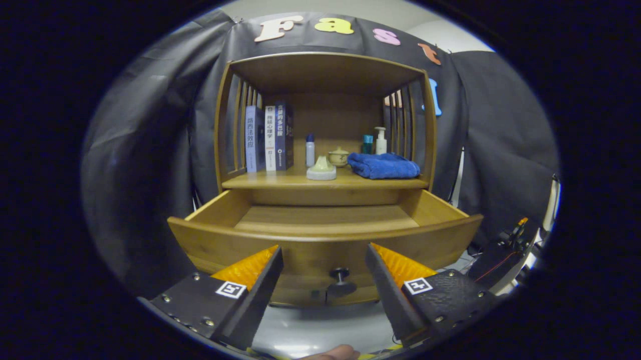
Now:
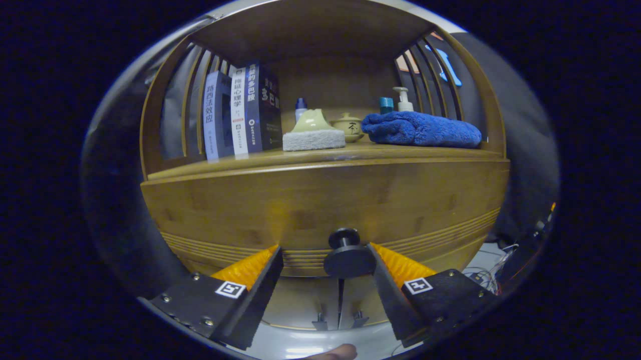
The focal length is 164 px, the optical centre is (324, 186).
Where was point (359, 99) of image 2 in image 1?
[350, 133]
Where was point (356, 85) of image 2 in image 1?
[349, 121]
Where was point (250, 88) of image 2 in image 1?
[279, 125]
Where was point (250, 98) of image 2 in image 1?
[279, 133]
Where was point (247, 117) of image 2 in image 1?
[276, 147]
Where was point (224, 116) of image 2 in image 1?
[259, 142]
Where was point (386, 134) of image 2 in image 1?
[358, 170]
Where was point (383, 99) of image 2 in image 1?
[366, 136]
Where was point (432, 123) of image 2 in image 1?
[379, 168]
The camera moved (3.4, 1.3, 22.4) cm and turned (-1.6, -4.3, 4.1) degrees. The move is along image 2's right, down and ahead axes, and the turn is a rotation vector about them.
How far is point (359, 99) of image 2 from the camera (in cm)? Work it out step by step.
Match in image 1: (350, 133)
Lens distortion: too large to triangulate
Depth: about 42.5 cm
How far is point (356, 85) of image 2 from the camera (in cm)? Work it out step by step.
Match in image 1: (349, 121)
Lens distortion: too large to triangulate
Depth: about 41.0 cm
